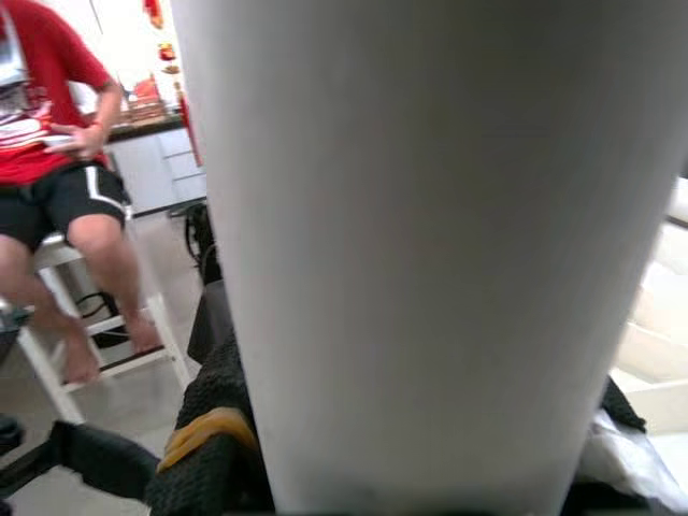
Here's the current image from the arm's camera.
Is the surface at (673, 441) nearer to the point the photo was taken from than the surface at (291, 44)?
1) No
2) Yes
Answer:
1
What depth would a depth sensor at the camera report for the surface at (103, 477)?
1) 7.9 inches
2) 14.7 inches
3) 27.6 inches
Answer:
1
Is the surface at (392, 113) less than 1 inch from the camera?
1) Yes
2) No
Answer:
2
Please report the distance between the lens and the surface at (72, 238).
1) 38.2 inches
2) 66.3 inches
Answer:
1
Quick one: depth of the surface at (476, 54)?
1) 1.5 inches
2) 0.3 inches
3) 0.7 inches
4) 0.1 inches
Answer:
1
what depth is the surface at (631, 362) at
1) 11.3 inches
2) 23.3 inches
Answer:
1
